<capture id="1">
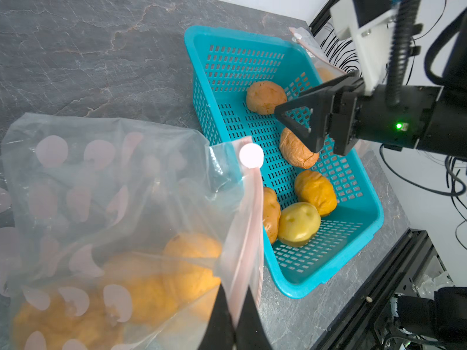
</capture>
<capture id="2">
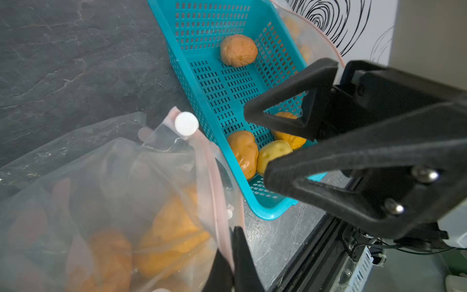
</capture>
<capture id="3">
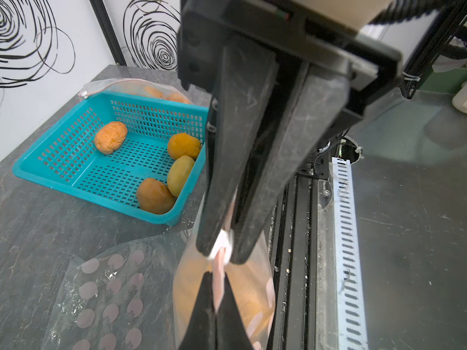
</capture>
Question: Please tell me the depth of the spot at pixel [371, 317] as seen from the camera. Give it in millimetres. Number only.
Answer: 311

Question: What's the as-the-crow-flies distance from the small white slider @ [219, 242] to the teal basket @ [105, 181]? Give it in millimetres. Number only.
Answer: 459

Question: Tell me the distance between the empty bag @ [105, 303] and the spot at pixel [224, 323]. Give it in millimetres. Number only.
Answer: 352

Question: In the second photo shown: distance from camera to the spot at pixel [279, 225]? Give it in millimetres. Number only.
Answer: 328

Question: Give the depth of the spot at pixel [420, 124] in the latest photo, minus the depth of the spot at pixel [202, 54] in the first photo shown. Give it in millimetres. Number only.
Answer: 256

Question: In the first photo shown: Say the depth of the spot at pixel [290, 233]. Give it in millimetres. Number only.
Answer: 298

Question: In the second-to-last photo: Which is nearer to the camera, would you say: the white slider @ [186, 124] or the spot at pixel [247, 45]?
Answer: white slider @ [186, 124]

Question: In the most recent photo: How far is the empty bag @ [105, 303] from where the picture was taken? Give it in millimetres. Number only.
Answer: 302

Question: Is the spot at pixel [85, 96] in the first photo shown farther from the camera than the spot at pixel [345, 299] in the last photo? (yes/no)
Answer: no

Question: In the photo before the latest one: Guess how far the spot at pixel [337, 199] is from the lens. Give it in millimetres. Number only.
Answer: 87

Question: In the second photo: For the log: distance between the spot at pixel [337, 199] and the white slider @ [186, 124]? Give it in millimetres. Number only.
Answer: 103

